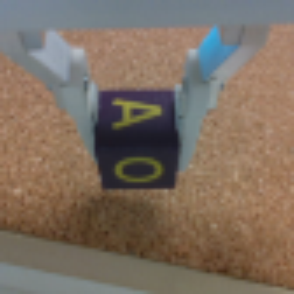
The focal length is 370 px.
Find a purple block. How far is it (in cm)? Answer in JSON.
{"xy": [138, 141], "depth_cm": 16.2}
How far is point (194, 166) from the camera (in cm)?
24.2
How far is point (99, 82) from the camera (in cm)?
28.4
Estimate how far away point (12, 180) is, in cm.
20.9
